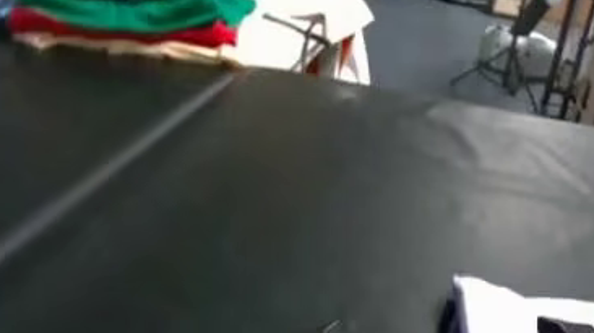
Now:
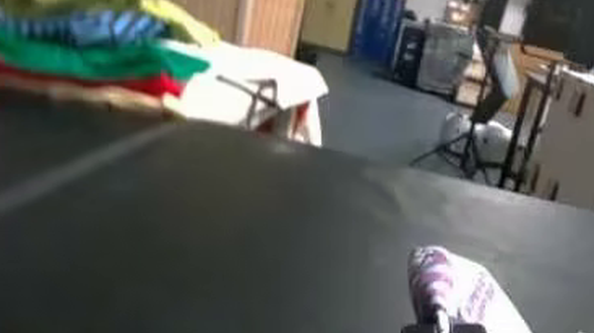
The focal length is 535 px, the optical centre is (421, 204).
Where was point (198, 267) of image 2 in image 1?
[294, 236]
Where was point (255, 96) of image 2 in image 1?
[306, 35]
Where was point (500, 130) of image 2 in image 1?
[543, 42]
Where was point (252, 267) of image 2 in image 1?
[345, 232]
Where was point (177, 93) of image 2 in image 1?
[232, 40]
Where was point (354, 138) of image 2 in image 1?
[395, 63]
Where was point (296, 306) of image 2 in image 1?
[396, 273]
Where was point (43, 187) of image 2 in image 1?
[128, 159]
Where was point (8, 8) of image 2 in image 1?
out of view
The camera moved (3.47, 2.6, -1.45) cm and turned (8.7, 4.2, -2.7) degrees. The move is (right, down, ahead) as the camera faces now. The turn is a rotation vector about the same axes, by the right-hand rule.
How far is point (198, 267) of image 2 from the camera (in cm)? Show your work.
Match in image 1: (294, 236)
Lens distortion: small
With the camera's turn undone = (294, 236) rotated by (-8.7, -4.2, 2.7) degrees = (245, 313)
Parallax in x = 245 − 198 = 47 px
Pixels from centre = 245 − 421 = -176 px
Depth = (focal length × move right − pixels from centre × move ahead) / parallax = (535 × 3.47 − (-176) × (-1.45)) / 47 = (1856.45 − 255.2) / 47 = 1601.25 / 47 = 34.1 cm
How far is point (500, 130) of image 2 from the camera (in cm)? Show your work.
Match in image 1: (543, 42)
Lens distortion: small
With the camera's turn undone = (543, 42) rotated by (-8.7, -4.2, 2.7) degrees = (504, 134)
Parallax in x = 504 − 500 = 4 px, too small to triangulate
Depth ≈ 387.7 cm
